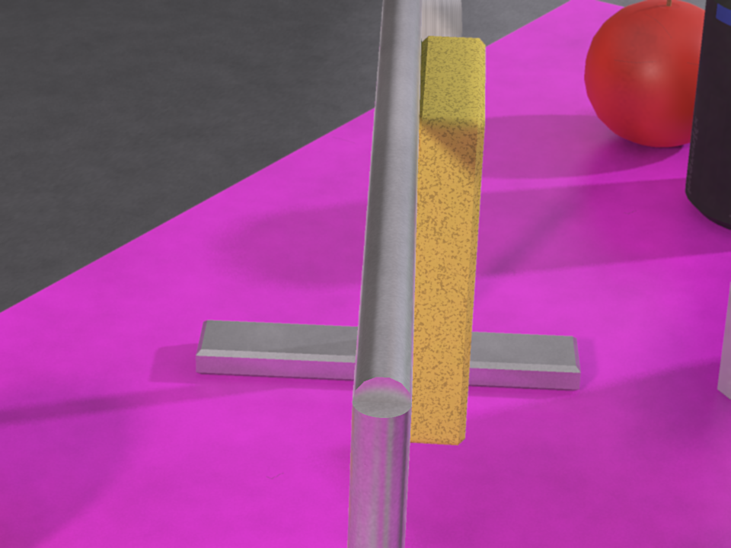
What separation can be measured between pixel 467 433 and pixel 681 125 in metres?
0.300

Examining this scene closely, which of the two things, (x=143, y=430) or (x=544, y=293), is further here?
(x=544, y=293)

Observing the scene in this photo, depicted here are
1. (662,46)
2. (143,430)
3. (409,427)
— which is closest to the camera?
(409,427)

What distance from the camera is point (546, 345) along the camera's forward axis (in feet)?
2.896

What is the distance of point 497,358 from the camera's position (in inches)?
34.32

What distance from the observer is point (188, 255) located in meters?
0.975

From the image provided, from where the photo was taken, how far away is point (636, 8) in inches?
42.77

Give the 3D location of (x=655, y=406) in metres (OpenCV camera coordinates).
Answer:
(0.120, 0.055, 0.864)

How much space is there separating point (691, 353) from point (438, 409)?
31.3cm

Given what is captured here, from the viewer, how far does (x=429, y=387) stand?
61.3 cm

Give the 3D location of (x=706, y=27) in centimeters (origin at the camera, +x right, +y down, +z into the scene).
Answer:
(16.3, -11.8, 99.8)

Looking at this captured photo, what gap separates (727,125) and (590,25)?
11.62 inches

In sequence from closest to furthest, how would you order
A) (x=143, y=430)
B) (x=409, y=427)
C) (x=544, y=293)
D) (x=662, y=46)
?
(x=409, y=427), (x=143, y=430), (x=544, y=293), (x=662, y=46)

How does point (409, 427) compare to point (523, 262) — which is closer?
point (409, 427)

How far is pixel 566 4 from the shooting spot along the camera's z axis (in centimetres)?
130.9

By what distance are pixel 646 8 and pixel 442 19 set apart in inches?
17.06

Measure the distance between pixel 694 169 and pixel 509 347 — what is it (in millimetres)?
194

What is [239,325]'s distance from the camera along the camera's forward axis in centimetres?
89.0

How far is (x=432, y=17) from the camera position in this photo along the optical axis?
0.672m

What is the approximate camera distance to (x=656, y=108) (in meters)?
1.069

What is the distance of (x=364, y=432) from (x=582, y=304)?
1.781ft

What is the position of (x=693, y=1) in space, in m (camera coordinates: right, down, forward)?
(0.606, -0.505, 3.866)
